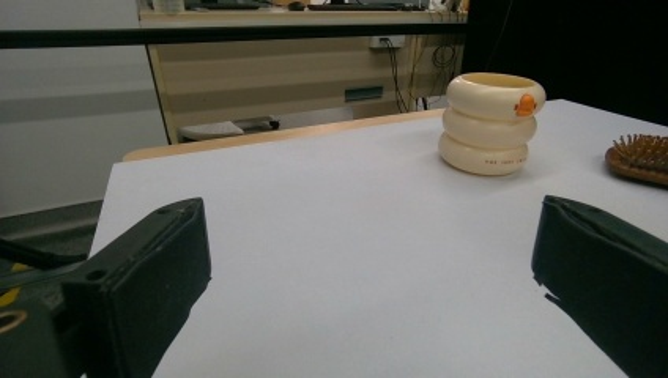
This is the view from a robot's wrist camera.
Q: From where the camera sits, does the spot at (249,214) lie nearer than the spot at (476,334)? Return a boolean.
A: false
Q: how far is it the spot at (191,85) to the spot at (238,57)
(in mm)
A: around 219 millimetres
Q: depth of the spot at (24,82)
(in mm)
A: around 1113 millimetres
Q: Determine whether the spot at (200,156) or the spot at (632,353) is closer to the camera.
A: the spot at (632,353)
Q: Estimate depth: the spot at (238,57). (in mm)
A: around 1368 millimetres
